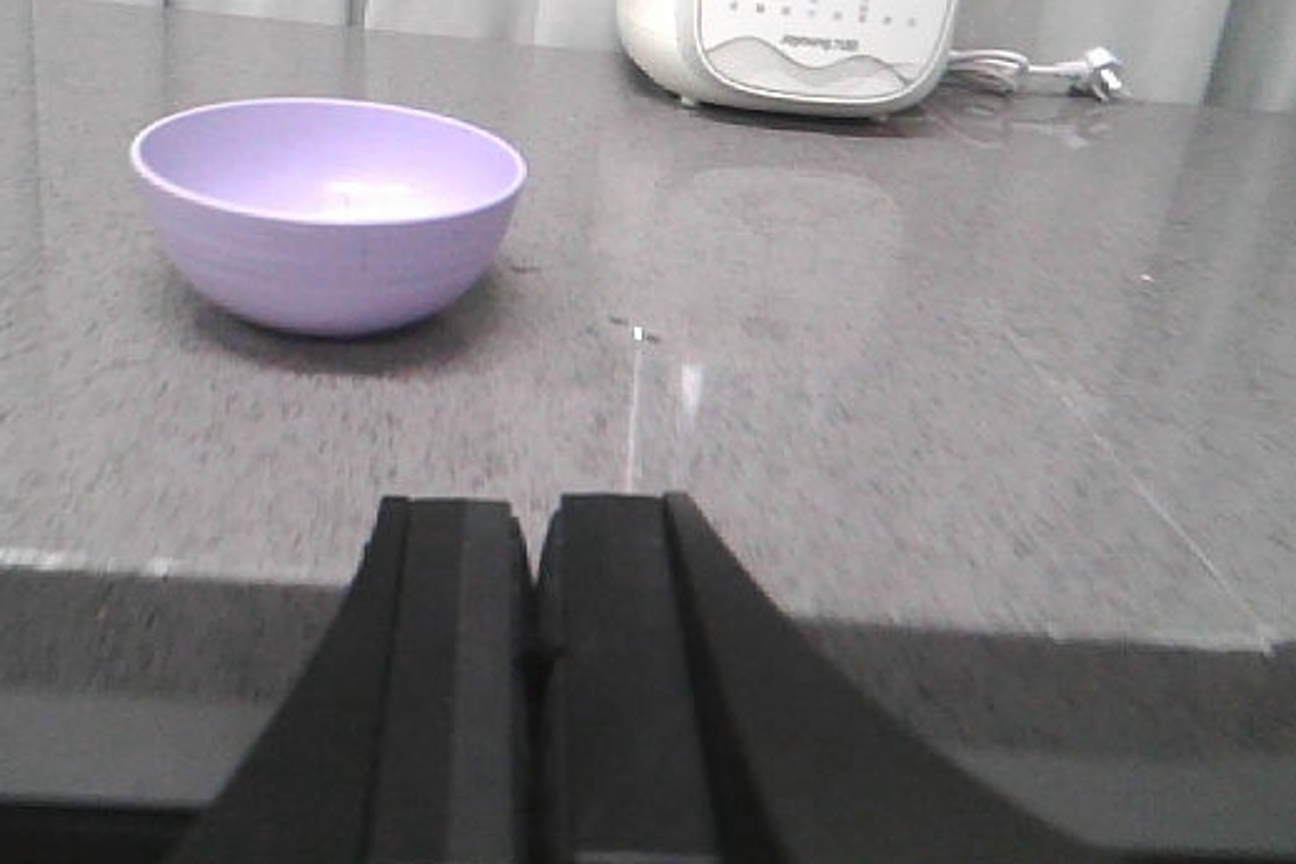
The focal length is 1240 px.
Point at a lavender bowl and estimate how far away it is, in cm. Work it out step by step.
Location: (348, 245)
Edge pixels: (146, 200), (502, 233)
Apparent span = sqrt((502 - 146)^2 + (233 - 200)^2) = 358 px
Physical span: about 11.5 cm
Distance = focal length * physical span / apparent span = 1240 * 11.5 / 358 = 39.8 cm
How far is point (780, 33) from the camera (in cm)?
72.8
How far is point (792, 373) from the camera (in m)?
0.443
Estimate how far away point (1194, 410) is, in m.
0.447
